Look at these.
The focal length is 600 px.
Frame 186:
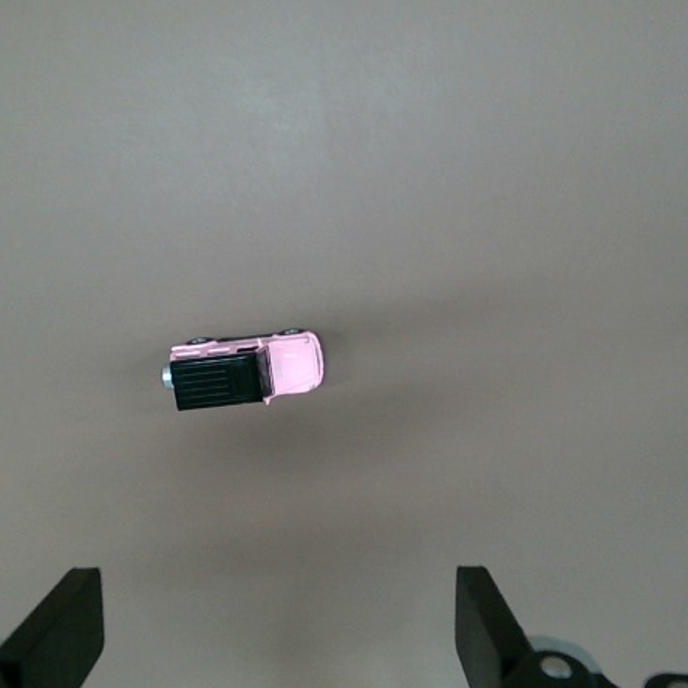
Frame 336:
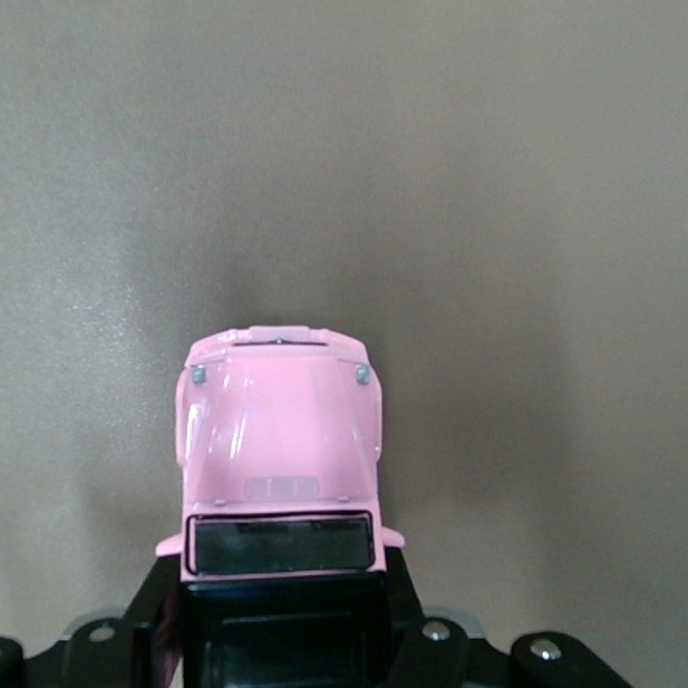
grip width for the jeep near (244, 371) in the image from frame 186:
5.3 cm.
